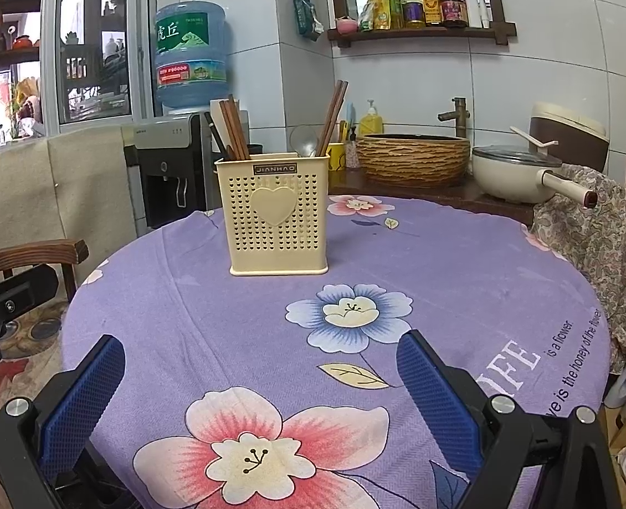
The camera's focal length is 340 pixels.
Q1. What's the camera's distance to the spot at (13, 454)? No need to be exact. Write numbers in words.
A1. four centimetres

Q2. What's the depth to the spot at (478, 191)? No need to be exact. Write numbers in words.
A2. ninety-two centimetres

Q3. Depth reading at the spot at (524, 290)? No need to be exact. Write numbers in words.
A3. thirty-seven centimetres

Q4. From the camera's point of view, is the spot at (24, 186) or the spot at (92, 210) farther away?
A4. the spot at (92, 210)

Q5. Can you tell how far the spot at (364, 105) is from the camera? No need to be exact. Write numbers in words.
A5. one hundred thirty-two centimetres

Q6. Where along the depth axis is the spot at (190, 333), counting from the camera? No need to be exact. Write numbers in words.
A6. thirty-three centimetres

